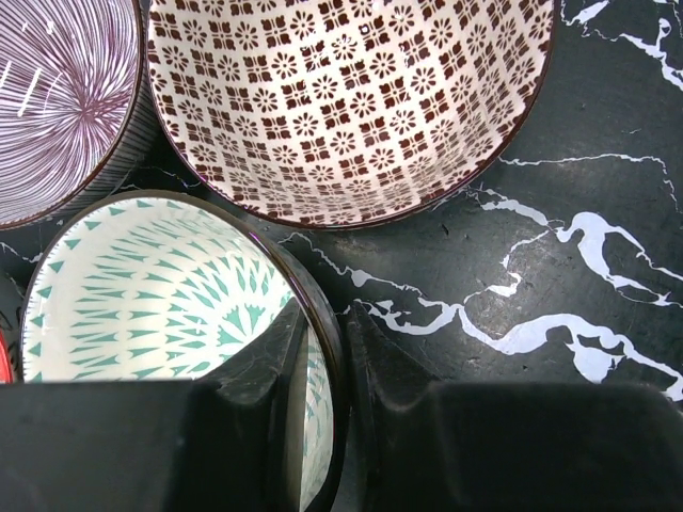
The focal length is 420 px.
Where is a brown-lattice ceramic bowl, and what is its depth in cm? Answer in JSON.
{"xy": [323, 112], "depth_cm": 16.5}
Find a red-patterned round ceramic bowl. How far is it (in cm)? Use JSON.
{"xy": [77, 114], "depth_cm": 17.8}
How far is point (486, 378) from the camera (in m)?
0.165
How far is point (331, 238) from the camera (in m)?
0.175
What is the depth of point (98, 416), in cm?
3.2
